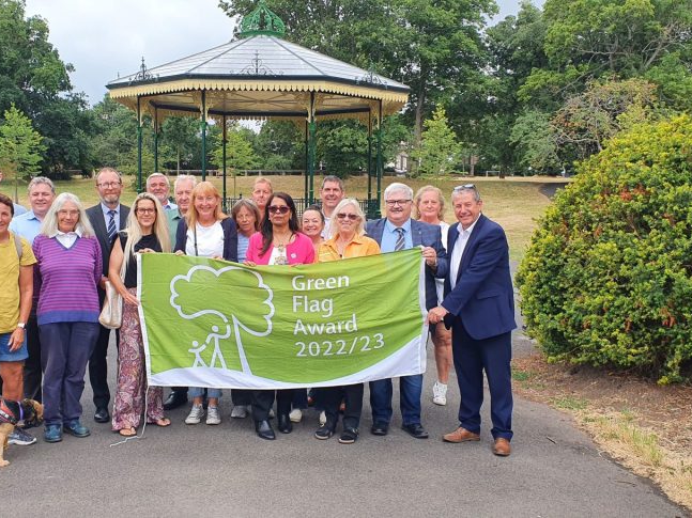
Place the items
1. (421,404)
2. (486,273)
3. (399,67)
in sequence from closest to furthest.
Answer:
(486,273), (421,404), (399,67)

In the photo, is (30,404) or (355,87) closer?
(30,404)

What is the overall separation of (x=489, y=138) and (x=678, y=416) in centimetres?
4802

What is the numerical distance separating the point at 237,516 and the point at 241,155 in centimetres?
4138

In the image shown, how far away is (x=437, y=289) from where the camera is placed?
616cm

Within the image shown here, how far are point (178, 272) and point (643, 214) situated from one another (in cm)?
413

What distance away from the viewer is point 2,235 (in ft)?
17.2

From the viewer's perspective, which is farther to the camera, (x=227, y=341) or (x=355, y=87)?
(x=355, y=87)

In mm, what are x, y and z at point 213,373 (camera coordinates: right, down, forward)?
(-1040, 896, 5719)

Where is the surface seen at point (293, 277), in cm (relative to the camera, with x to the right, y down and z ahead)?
(-41, 14, 566)

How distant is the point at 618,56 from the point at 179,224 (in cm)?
4529

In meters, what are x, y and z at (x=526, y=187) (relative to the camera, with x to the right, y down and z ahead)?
(11.63, -4.62, 47.63)

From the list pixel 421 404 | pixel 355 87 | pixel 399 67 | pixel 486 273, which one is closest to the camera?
pixel 486 273

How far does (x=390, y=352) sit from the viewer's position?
5.74 meters

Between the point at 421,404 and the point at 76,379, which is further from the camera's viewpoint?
the point at 421,404

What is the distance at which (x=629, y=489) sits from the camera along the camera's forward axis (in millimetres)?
4702

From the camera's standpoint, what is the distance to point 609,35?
4507 centimetres

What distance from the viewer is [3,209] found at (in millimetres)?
5163

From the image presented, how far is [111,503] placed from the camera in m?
4.31

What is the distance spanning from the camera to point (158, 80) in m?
16.0

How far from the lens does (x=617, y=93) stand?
1515 inches

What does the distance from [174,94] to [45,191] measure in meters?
12.1

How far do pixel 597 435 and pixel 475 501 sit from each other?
1719mm
